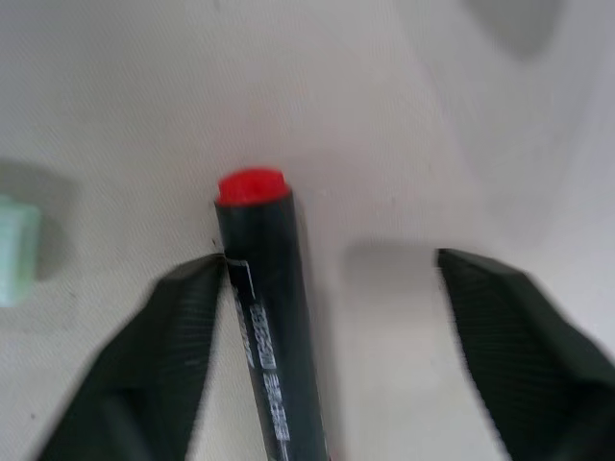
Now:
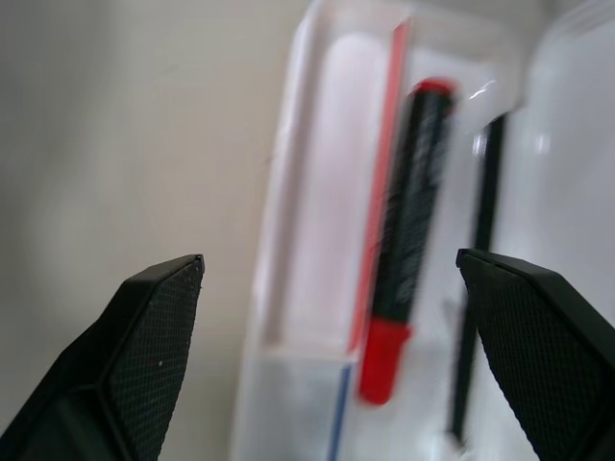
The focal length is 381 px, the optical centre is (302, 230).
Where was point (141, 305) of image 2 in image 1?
on the gripper
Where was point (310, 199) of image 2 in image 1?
out of view
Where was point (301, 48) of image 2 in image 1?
out of view
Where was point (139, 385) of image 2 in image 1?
on the gripper
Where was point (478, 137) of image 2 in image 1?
out of view
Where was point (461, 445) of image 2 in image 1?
out of view
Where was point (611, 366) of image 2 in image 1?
on the gripper
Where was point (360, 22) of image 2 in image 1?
out of view
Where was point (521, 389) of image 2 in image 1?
on the gripper
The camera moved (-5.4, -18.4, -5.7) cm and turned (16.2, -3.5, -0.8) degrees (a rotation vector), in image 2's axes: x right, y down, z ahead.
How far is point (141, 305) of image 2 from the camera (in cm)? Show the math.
Match in image 1: it moves with the camera, so can't triangulate
Depth ≈ 6.8 cm
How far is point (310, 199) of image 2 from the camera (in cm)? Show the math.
Match in image 1: out of view, so can't triangulate
Depth ≈ 15.4 cm
